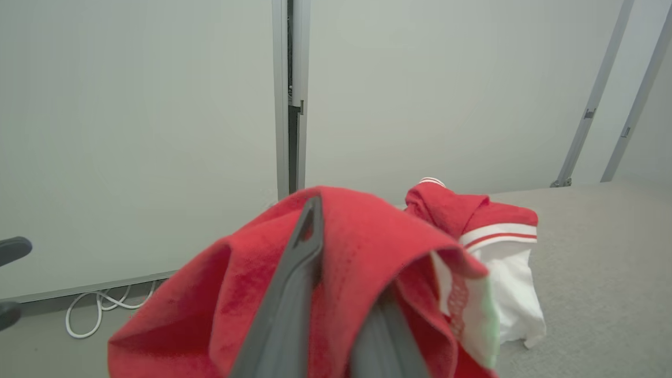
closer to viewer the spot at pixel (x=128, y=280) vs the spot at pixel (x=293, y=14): The spot at pixel (x=293, y=14).
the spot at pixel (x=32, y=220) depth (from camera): 551 millimetres.
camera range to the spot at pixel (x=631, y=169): 951 millimetres.
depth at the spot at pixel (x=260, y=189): 713 millimetres.
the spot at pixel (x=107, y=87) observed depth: 514 millimetres.
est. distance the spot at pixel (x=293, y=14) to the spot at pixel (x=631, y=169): 1215 millimetres.
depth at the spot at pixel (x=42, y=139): 506 millimetres.
